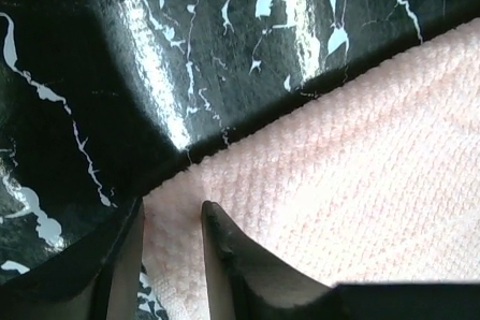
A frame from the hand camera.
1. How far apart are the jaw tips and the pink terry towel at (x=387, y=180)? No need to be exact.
Approx. 94 mm.
